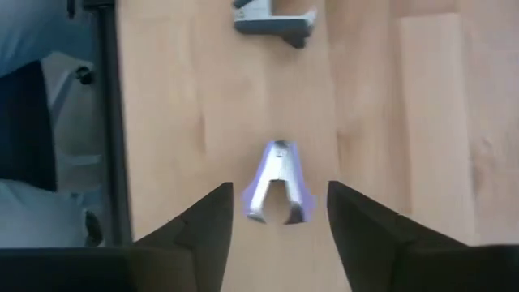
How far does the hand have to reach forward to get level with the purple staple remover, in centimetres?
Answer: Approx. 6.3 cm.
